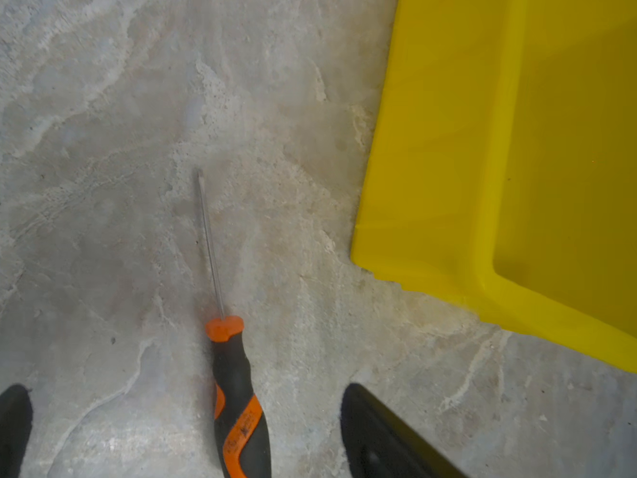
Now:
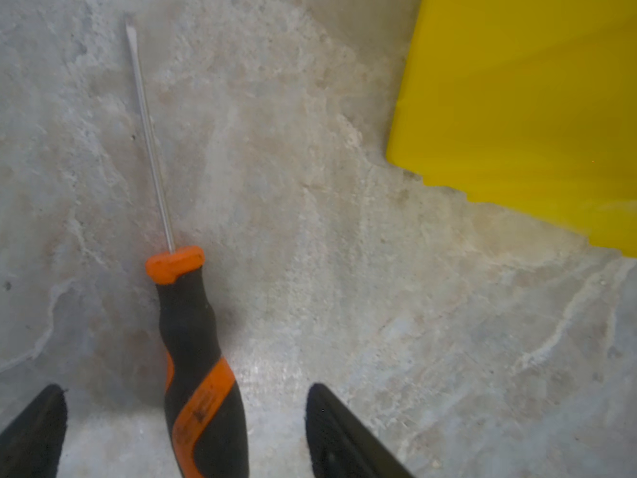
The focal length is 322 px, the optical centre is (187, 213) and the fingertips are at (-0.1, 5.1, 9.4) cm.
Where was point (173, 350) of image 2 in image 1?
[224, 386]
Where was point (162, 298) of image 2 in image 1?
[216, 351]
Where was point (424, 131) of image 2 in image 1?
[373, 247]
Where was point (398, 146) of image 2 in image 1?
[357, 253]
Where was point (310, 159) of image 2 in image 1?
[304, 258]
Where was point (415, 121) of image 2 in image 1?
[367, 239]
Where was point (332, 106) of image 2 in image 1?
[317, 225]
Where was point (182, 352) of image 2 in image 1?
[231, 387]
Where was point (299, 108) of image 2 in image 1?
[297, 226]
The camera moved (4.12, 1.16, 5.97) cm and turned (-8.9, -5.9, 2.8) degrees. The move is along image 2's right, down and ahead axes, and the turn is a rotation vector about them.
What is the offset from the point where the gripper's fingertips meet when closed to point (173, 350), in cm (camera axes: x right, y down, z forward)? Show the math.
In image 1: (224, 386)
Lens distortion: small
Corrected for the turn = (224, 386) rotated by (8.9, 5.9, -2.8) degrees = (261, 326)
Parallax in x = 261 − 173 = 88 px
Pixels from centre = 261 − 187 = 74 px
Depth = (focal length × move right − pixels from centre × move ahead) / parallax = (322 × 4.12 − 74 × 5.97) / 88 = (1326.64 − 441.78) / 88 = 884.86 / 88 = 10.1 cm
Right of the camera ≈ -0.4 cm
Down from the camera ≈ 4.0 cm
Offset = (right, down, depth) − fingertips = (-0.4, 4.0, 10.1) − (-0.1, 5.1, 9.4) = (-0.3, -1.1, 0.7) cm
Would the fingertips close on that exact spot? maybe
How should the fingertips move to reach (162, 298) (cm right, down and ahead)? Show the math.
In image 1: (216, 351)
Lens distortion: small
Corrected for the turn = (216, 351) rotated by (8.9, 5.9, -2.8) degrees = (253, 294)
Parallax in x = 253 − 162 = 91 px
Pixels from centre = 253 − 187 = 66 px
Depth = (focal length × move right − pixels from centre × move ahead) / parallax = (322 × 4.12 − 66 × 5.97) / 91 = (1326.64 − 394.02) / 91 = 932.62 / 91 = 10.2 cm
Right of the camera ≈ -0.8 cm
Down from the camera ≈ 2.5 cm
Offset = (right, down, depth) − fingertips = (-0.8, 2.5, 10.2) − (-0.1, 5.1, 9.4) = (-0.7, -2.6, 0.8) cm
Would the fingertips close on that exact spot? no
